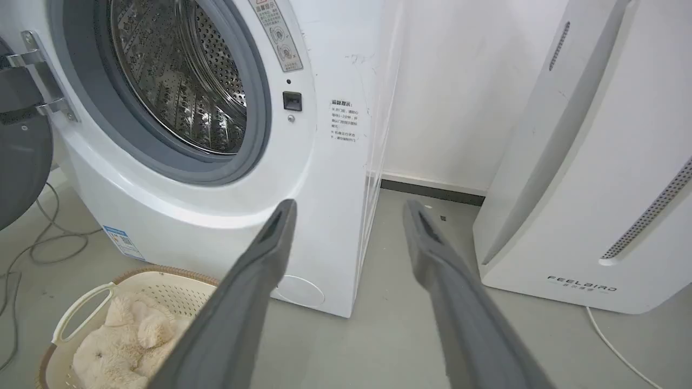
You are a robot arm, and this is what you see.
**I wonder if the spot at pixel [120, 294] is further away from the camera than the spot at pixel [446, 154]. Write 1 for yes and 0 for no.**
0

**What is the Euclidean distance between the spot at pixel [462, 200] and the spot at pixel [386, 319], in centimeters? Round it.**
Approximately 52 centimeters.

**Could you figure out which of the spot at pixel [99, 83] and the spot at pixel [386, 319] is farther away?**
The spot at pixel [386, 319] is farther.

